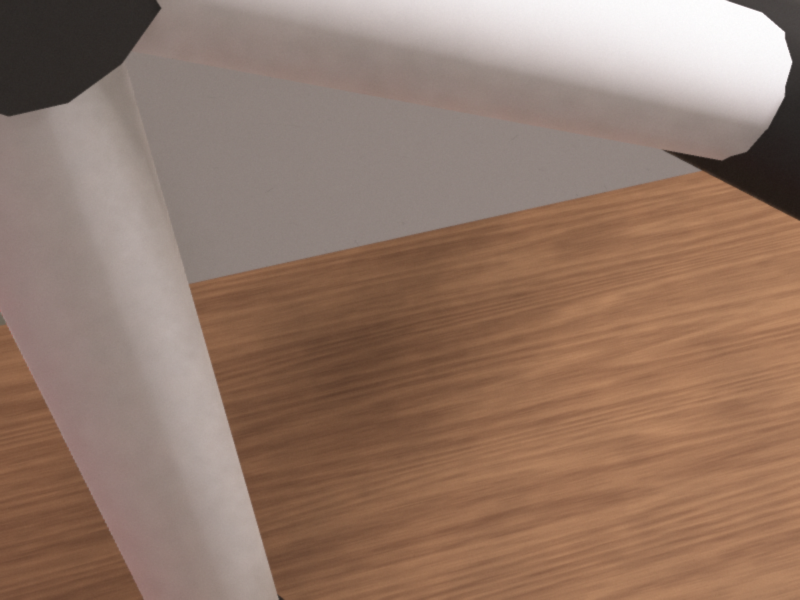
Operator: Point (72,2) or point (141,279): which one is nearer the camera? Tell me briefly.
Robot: Point (72,2) is closer to the camera.
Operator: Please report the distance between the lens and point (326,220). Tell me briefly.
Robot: I'd estimate 179 centimetres.
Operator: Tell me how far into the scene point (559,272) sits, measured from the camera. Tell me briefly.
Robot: Roughly 80 centimetres from the viewpoint.
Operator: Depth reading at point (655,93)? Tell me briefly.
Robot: Roughly 35 centimetres from the viewpoint.
